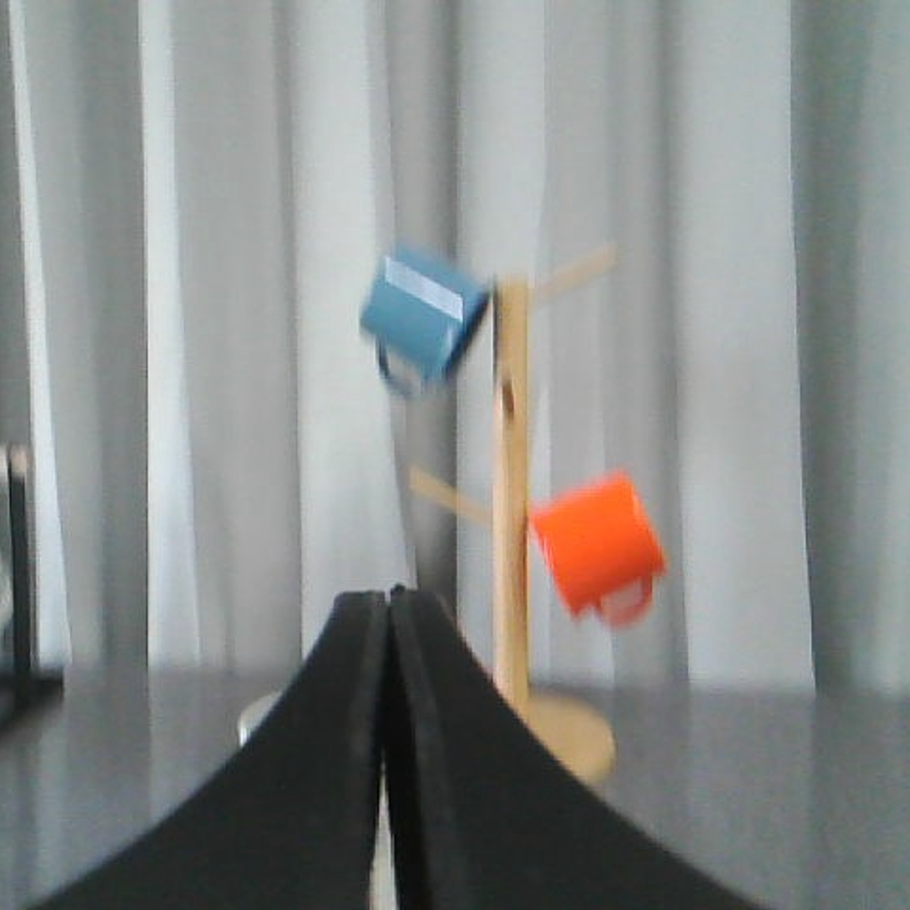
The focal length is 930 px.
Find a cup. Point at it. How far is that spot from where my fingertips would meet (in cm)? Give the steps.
Where the fingertips would meet: at (408, 689), depth ~ 11.7 cm
Cup: at (603, 554), depth ~ 58.0 cm
Ahead = object depth - fingertip depth = 58.0 - 11.7 = 46.3 cm
Right of the fingertips ~ 13.3 cm
Down from the fingertips ~ 4.3 cm
Distance = sqrt(ahead**2 + right**2 + down**2) = sqrt(46.3**2 + 13.3**2 + 4.3**2) = 48.4 cm
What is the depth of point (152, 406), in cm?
80.1
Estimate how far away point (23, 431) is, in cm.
84.1
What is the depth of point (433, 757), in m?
0.08
